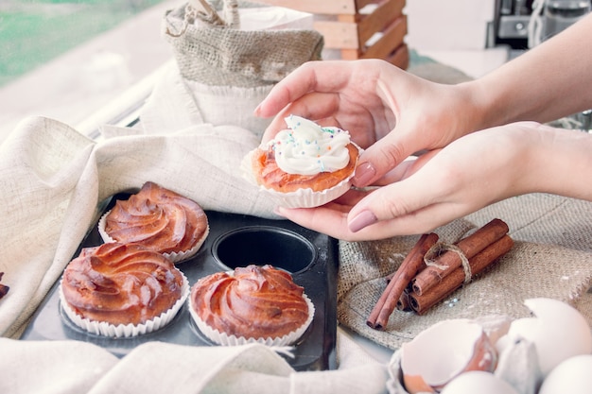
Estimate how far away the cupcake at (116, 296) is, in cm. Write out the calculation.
Edges: (58, 291), (189, 291)
Actual size ~ 7.7 cm
Size in the image = 189 - 58 = 131 px
Focal length ~ 890 px
Depth = focal length * actual size / size in the image = 890 * 7.7 / 131 = 52.3 cm
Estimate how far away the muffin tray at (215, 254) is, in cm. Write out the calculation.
Edges: (19, 338), (337, 362)
Actual size ~ 21.1 cm
Size in the image = sqrt((337 - 19)**2 + (362 - 338)**2) = 319 px
Depth = focal length * actual size / size in the image = 890 * 21.1 / 319 = 58.9 cm
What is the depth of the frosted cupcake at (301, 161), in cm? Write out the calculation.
Edges: (245, 155), (350, 186)
Actual size ~ 7.7 cm
Size in the image = sqrt((350 - 245)**2 + (186 - 155)**2) = 109 px
Depth = focal length * actual size / size in the image = 890 * 7.7 / 109 = 62.9 cm
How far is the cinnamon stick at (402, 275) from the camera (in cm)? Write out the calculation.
Edges: (431, 232), (372, 328)
Actual size ~ 7.1 cm
Size in the image = sqrt((431 - 372)**2 + (328 - 232)**2) = 113 px
Depth = focal length * actual size / size in the image = 890 * 7.1 / 113 = 55.9 cm
